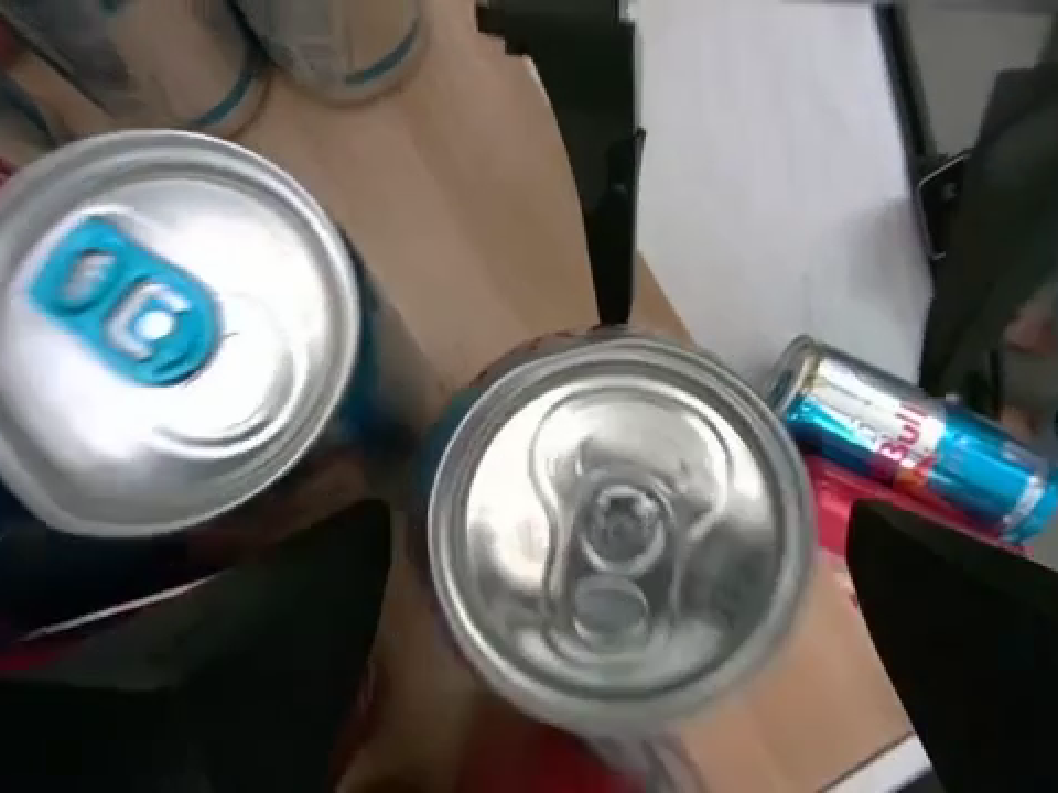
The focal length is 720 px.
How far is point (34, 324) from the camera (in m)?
0.090
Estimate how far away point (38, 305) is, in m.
0.089
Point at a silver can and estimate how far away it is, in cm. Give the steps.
Position in the image: (139, 318)
Edges: (29, 167), (267, 484)
Apparent size = √((267 − 29)² + (484 − 167)²) = 396 px
Physical size ≈ 5.2 cm
Distance = focal length × physical size ÷ apparent size = 720 × 5.2 ÷ 396 = 9.5 cm
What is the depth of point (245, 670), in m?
0.067
